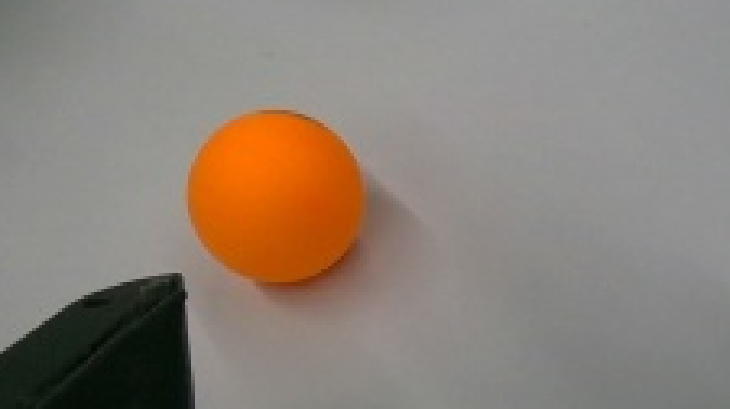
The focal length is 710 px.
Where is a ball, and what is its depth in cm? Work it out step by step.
Position in the image: (274, 196)
Edge pixels: (189, 198), (365, 198)
Size in pixels = 365 − 189 = 176 px
Actual size ≈ 3.8 cm
Distance from the camera = focal length × actual size ÷ size in pixels = 710 × 3.8 ÷ 176 = 15.3 cm
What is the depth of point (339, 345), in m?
0.16
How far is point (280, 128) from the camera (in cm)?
15.4
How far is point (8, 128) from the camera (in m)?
0.22
